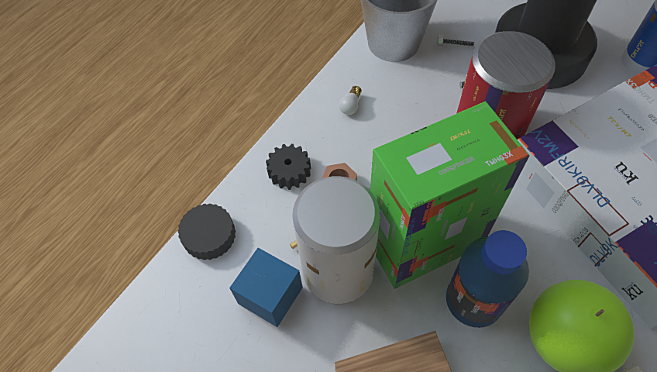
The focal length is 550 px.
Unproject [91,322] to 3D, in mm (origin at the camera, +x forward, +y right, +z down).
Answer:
(1336, -580, 333)

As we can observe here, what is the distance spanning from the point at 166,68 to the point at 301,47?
1.437 feet

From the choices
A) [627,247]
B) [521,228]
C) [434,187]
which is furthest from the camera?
[521,228]

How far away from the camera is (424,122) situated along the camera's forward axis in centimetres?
59.7

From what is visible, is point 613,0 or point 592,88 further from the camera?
point 613,0

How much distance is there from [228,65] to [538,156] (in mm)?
1387

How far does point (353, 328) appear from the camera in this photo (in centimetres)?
48.5

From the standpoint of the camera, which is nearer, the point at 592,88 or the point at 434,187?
the point at 434,187

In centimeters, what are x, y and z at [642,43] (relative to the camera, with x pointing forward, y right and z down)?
(59.2, 34.1, -15.5)

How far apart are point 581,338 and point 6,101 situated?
5.900 feet

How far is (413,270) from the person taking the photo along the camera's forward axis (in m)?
0.48

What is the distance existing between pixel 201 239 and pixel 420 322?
215 millimetres

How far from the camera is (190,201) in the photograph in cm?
149.9

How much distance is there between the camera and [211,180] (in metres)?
1.53

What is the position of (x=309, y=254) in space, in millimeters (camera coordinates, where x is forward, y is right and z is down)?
(413, -14, 52)

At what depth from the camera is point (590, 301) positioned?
16.52 inches

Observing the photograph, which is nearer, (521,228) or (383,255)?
(383,255)

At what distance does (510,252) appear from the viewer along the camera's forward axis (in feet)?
1.30

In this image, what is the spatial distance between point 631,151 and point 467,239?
18.3 centimetres

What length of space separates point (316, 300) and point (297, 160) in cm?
14.3

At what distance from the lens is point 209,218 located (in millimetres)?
525

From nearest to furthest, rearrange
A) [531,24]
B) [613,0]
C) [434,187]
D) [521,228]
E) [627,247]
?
[434,187] < [627,247] < [521,228] < [531,24] < [613,0]

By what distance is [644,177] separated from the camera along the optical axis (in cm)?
49.7
